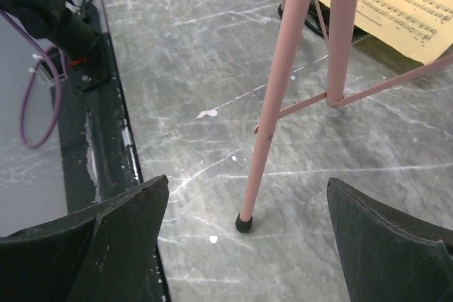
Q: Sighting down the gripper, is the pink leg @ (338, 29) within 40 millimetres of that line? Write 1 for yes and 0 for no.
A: 0
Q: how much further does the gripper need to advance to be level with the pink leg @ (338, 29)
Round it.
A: Roughly 0.13 metres.
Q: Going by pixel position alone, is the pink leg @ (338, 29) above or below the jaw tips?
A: Above.
